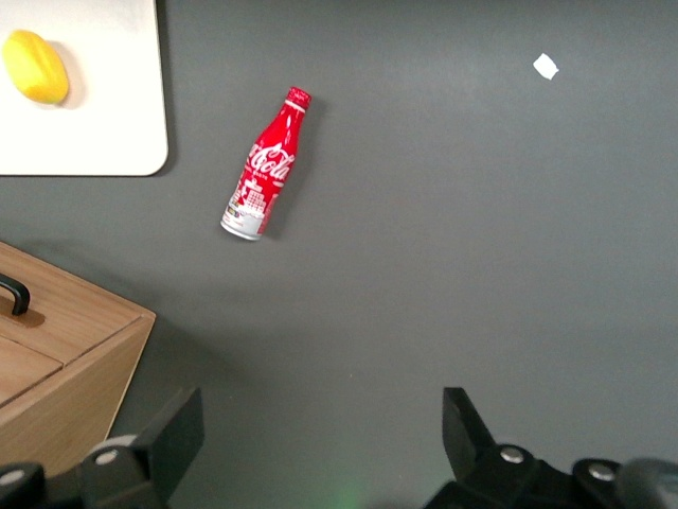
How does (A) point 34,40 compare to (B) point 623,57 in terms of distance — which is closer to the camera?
(A) point 34,40

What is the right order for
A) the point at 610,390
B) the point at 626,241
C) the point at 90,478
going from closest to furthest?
the point at 90,478
the point at 626,241
the point at 610,390

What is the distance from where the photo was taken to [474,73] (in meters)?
0.498

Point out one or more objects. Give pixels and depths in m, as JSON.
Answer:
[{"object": "wooden two-drawer cabinet", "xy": [53, 350], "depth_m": 0.412}, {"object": "coke bottle", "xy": [266, 171], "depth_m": 0.478}, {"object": "cream tray", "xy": [117, 127], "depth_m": 0.518}]

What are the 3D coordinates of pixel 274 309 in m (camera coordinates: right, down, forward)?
(-0.096, 0.075, 0.566)

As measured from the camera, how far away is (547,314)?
22.09 inches

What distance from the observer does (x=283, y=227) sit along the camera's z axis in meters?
0.542

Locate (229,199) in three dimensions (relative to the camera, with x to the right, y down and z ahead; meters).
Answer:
(-0.150, -0.072, 0.536)

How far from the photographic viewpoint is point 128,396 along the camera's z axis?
0.599m

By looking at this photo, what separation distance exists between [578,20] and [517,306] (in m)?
0.363

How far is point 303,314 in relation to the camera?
0.567 m

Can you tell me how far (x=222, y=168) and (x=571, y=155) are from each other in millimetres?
447

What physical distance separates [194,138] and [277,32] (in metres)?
0.166

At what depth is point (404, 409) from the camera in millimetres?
595

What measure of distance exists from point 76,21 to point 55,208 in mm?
235

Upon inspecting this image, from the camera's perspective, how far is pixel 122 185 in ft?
1.755

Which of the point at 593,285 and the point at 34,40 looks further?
the point at 593,285

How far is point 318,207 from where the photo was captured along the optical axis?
1.757ft
